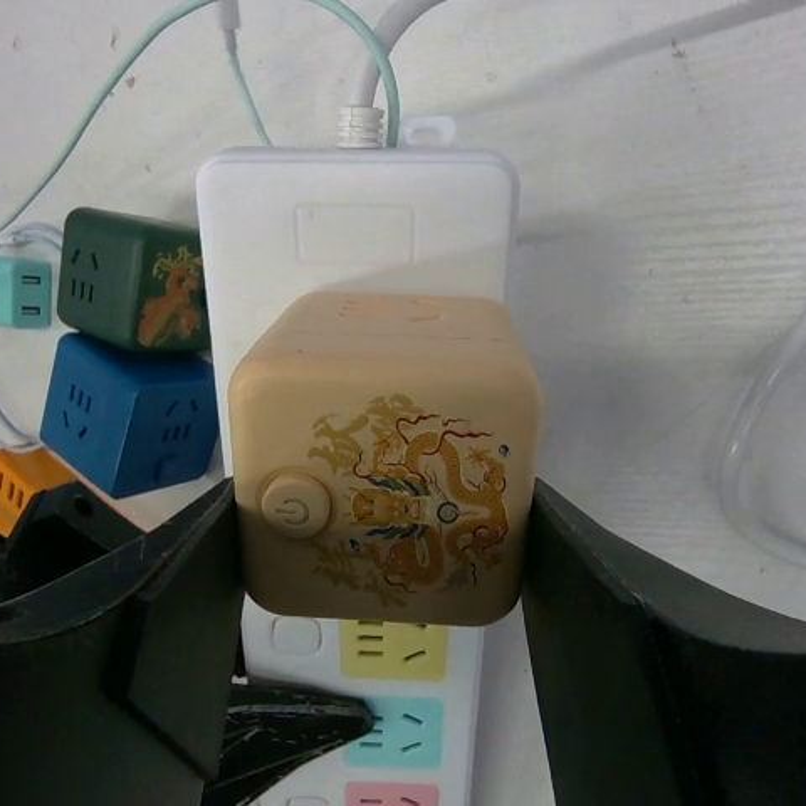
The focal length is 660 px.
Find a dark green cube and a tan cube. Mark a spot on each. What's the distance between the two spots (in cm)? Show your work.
Dark green cube: at (131, 276), depth: about 28.0 cm
Tan cube: at (385, 410), depth: about 11.4 cm
Difference across the image: about 12.3 cm
Depth difference = 28.0 - 11.4 = 16.6 cm
Total distance = sqrt(difference across the image^2 + depth difference^2) = sqrt(12.3^2 + 16.6^2) = 20.7 cm
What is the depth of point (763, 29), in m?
0.203
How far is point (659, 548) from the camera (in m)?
0.236
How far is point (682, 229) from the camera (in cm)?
22.0
